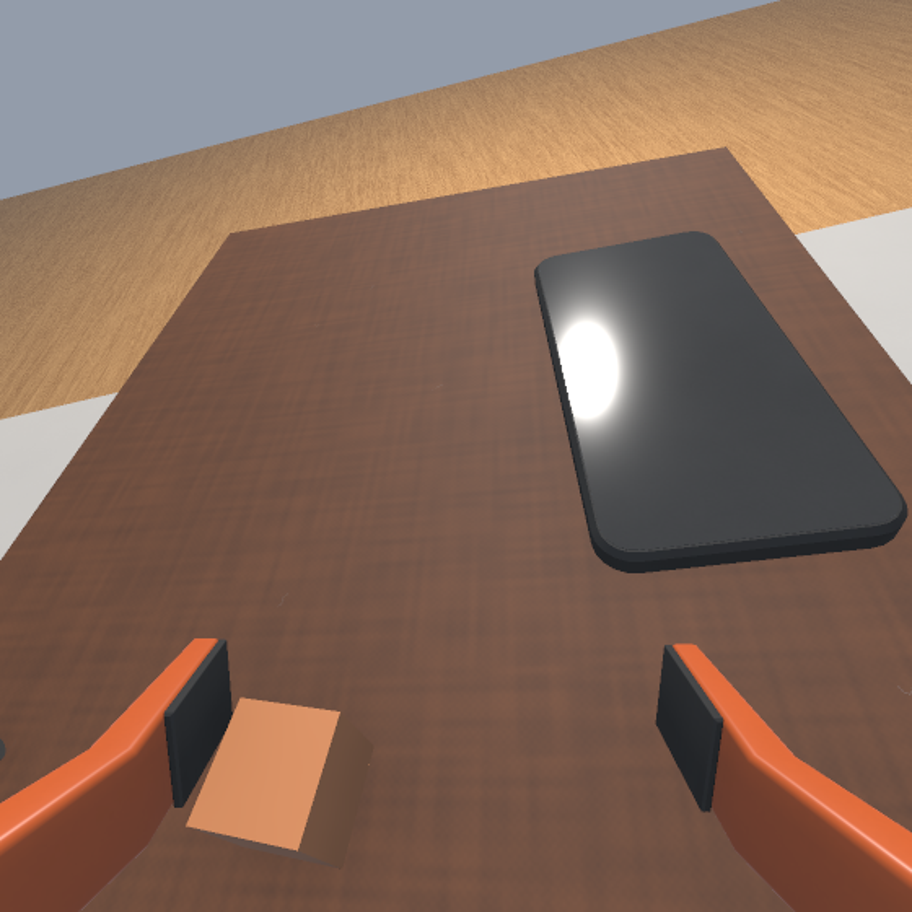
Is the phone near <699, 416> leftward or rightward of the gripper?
From what I can see, right.
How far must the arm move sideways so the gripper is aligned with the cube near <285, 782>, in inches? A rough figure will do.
Best guess: 1 in left.
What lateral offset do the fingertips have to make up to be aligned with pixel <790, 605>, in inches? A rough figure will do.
Looks like 3 in right.
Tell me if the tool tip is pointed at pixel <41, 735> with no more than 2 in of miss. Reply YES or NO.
NO
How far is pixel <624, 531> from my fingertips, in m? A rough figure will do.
It measures 0.05 m.
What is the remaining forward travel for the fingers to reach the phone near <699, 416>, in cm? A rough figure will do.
I'd say 5 cm.
